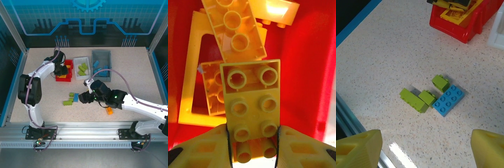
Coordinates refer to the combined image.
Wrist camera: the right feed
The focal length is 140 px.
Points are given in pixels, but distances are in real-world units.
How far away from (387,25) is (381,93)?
0.816ft

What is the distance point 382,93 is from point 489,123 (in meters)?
0.260

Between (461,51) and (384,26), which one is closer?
(461,51)

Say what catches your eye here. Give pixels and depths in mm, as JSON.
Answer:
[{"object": "flat studded blue brick", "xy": [448, 100], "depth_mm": 277}, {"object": "speckled table", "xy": [381, 52], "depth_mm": 424}]

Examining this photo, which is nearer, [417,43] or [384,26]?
[417,43]

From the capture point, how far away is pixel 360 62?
0.438 m

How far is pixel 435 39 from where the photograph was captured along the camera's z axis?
0.377 m

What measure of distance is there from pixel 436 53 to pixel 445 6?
10.8 cm

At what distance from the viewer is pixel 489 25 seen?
1.110 ft

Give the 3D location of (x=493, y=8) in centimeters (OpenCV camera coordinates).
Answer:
(16.8, -17.5, 30.9)

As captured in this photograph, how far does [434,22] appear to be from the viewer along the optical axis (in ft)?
1.149

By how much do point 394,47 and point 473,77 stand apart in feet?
0.801

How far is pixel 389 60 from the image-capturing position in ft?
1.318

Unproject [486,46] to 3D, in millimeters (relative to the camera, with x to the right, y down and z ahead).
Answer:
(158, -88, 317)

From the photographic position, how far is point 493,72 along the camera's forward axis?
11.38 inches

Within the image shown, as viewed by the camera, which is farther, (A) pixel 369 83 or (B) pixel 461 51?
(A) pixel 369 83

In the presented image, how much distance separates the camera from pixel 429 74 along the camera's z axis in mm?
338

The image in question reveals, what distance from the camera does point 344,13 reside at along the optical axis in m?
0.550
